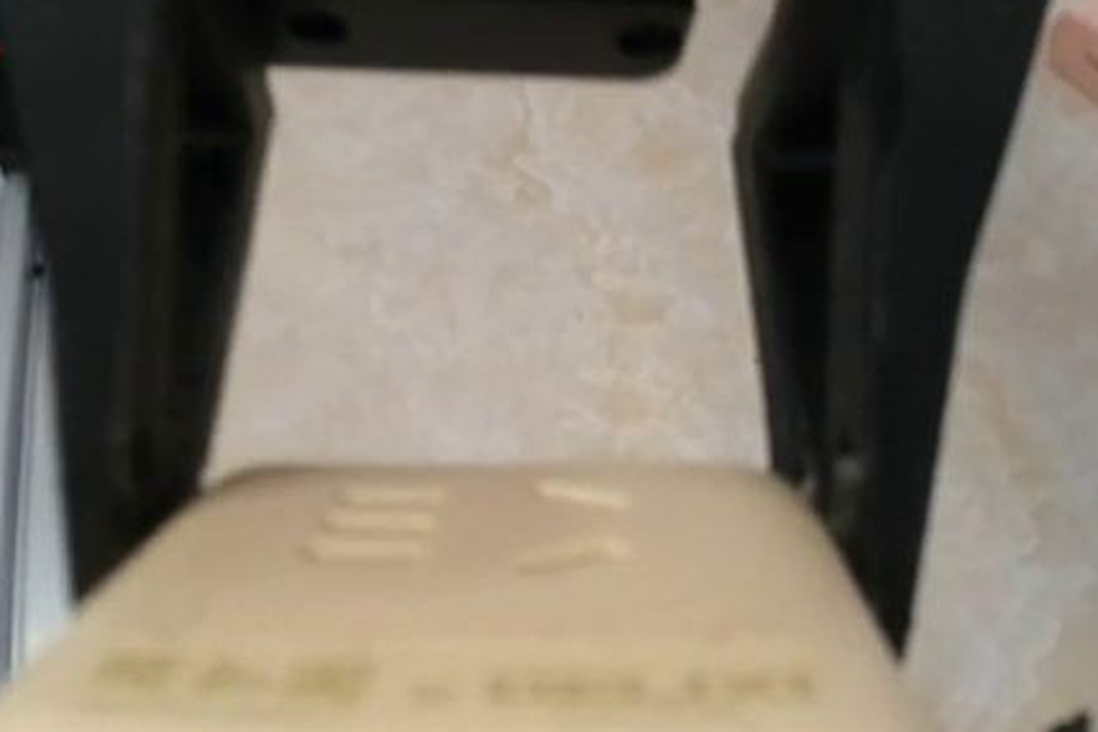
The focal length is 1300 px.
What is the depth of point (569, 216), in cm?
43.7
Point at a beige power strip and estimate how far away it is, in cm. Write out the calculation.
Pixel: (630, 636)
Opposite edges: (67, 634), (876, 634)
Size in the image = 876 - 67 = 809 px
Actual size: about 4.8 cm
Depth = focal length * actual size / size in the image = 1300 * 4.8 / 809 = 7.7 cm
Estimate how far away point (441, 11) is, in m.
0.149
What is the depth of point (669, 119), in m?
0.466
